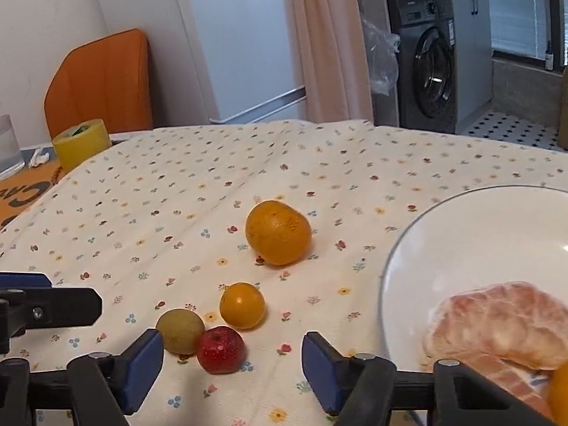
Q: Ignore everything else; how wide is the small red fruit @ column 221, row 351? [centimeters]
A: 2.5 centimeters
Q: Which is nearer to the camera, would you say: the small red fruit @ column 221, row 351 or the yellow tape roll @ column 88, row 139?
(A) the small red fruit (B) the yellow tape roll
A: (A)
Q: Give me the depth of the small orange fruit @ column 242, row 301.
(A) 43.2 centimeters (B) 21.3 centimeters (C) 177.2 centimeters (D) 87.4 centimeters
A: (B)
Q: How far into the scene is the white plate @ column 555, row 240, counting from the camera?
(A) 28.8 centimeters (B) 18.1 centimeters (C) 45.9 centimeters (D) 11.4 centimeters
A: (B)
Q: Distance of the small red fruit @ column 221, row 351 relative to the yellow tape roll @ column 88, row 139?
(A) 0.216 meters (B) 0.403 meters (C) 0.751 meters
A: (B)
